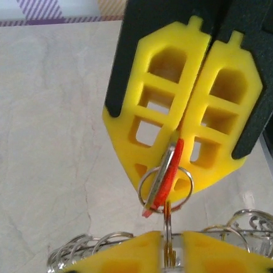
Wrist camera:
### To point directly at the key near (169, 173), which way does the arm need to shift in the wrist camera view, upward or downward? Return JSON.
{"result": "up"}

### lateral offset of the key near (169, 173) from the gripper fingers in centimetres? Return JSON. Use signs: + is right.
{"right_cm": -0.1}

